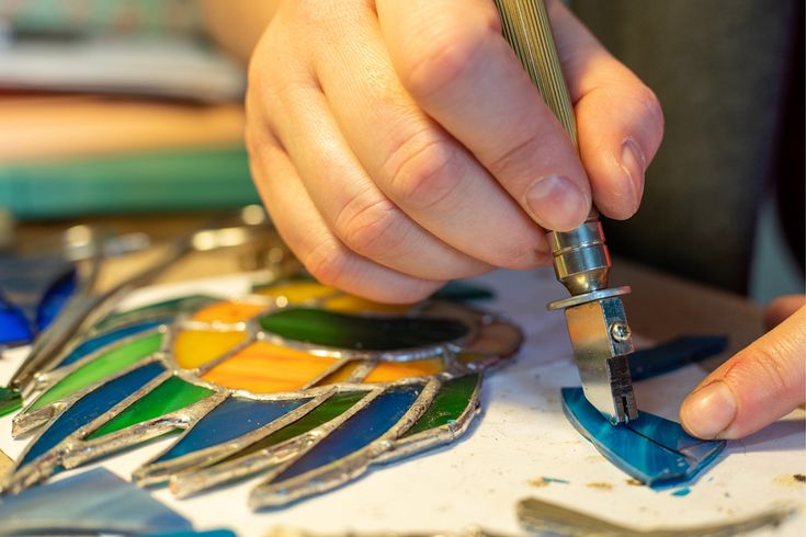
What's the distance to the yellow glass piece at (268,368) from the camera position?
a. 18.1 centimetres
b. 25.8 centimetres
b.
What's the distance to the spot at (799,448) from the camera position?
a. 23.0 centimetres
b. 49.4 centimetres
a.
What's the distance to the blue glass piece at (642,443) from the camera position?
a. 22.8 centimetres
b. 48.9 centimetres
a.
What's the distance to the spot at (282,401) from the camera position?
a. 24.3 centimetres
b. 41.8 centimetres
a.
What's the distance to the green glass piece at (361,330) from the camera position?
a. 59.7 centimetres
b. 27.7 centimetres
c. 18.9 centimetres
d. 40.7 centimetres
b.
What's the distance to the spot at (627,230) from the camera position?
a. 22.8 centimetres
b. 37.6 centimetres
b.
